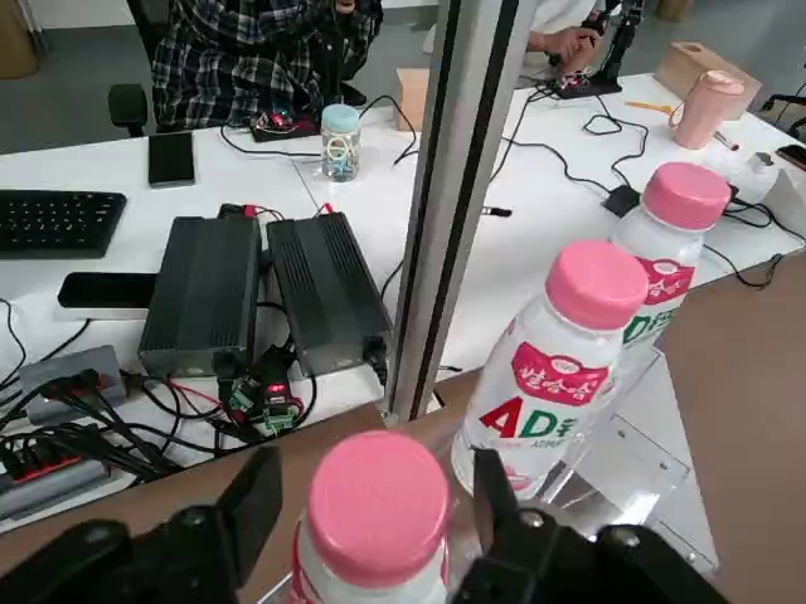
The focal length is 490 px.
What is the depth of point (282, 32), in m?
1.158
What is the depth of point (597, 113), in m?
1.181
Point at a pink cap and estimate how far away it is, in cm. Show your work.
Location: (379, 487)
Opposite edges: (308, 504), (446, 514)
Size in the image = sqrt((446 - 308)^2 + (514 - 504)^2) = 138 px
True size ≈ 3.8 cm
Distance from the camera = focal length * true size / size in the image = 490 * 3.8 / 138 = 13.5 cm
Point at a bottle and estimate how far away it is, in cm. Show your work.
Location: (552, 359)
Opposite edges: (497, 345), (595, 396)
Size in the image = sqrt((595 - 497)^2 + (396 - 345)^2) = 110 px
True size ≈ 5.3 cm
Distance from the camera = focal length * true size / size in the image = 490 * 5.3 / 110 = 23.6 cm
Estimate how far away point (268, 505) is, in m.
0.136
